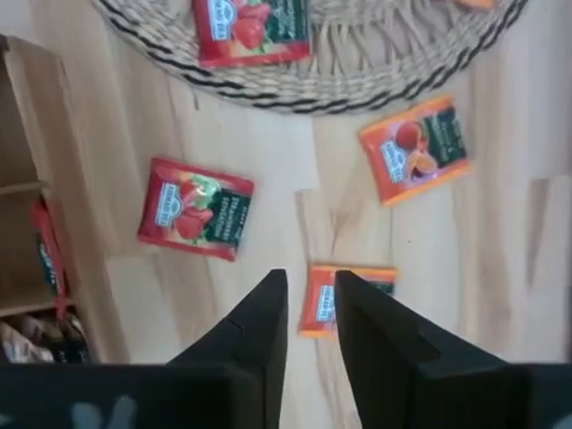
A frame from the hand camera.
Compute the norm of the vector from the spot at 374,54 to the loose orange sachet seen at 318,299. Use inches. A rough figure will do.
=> Just about 8 inches.
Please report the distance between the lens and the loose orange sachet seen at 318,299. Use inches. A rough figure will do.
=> Approximately 13 inches.
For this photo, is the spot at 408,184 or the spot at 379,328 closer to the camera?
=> The spot at 379,328 sits closer.
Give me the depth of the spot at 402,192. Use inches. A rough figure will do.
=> It's roughly 12 inches from the lens.
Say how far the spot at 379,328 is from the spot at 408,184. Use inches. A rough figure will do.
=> 10 inches
